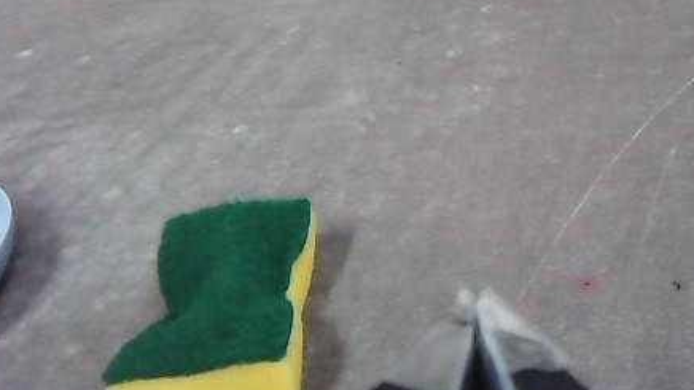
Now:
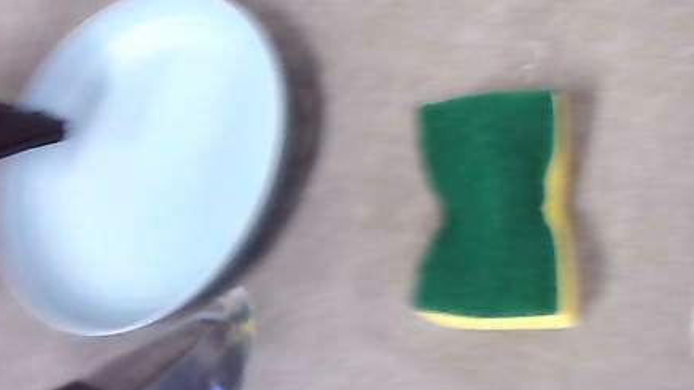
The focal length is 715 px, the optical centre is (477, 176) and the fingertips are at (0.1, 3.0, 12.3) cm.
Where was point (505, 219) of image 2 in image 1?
[241, 287]
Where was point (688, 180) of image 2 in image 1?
[430, 284]
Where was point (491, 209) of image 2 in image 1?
[227, 276]
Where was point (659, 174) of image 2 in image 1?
[403, 283]
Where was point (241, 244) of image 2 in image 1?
out of view
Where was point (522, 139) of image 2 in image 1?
[276, 229]
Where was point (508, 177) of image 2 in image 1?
[253, 257]
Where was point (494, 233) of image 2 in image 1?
[226, 295]
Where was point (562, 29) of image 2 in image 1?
[326, 199]
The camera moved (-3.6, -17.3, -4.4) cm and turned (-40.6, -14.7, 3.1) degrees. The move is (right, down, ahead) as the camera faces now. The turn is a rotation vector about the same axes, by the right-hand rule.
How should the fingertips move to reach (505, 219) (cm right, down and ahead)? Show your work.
In image 1: (241, 287)
Lens distortion: small
Without the rotation = (241, 287) rotated by (40.6, 14.7, -3.1) degrees = (411, -251)
Disparity in y = -251 - 219 = -470 px
Pixels from centre = -251 - 176 = -427 px
Depth = (focal length × move down - pixels from centre × move ahead) / disparity = (715 × (-17.3) - (-427) × (-4.4)) / (-470) = (-12369.5 - 1878.8) / (-470) = -14248.3 / (-470) = 30.3 cm
Right of the camera = (x - centre x) × depth / focal length = (505 - 477) × 30.3 / 715 = 1.2 cm
Down from the camera = (y - centre y) × depth / focal length = (219 - 176) × 30.3 / 715 = 1.8 cm
From the fingertips = (right, down, depth) - fingertips = (1.2, 1.8, 30.3) - (0.1, 3.0, 12.3) = (1.1, -1.2, 18.0) cm
Between the fingers? no
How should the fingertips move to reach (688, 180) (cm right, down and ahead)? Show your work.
In image 1: (430, 284)
Lens distortion: small
Without the rotation = (430, 284) rotated by (40.6, 14.7, -3.1) degrees = (623, -280)
Disparity in y = -280 - 180 = -460 px
Pixels from centre = -280 - 176 = -456 px
Depth = (focal length × move down - pixels from centre × move ahead) / disparity = (715 × (-17.3) - (-456) × (-4.4)) / (-460) = (-12369.5 - 2006.4) / (-460) = -14375.9 / (-460) = 31.3 cm
Right of the camera = (x - centre x) × depth / focal length = (688 - 477) × 31.3 / 715 = 9.2 cm
Down from the camera = (y - centre y) × depth / focal length = (180 - 176) × 31.3 / 715 = 0.2 cm
From the fingertips = (right, down, depth) - fingertips = (9.2, 0.2, 31.3) - (0.1, 3.0, 12.3) = (9.1, -2.8, 19.0) cm
Between the fingers? no
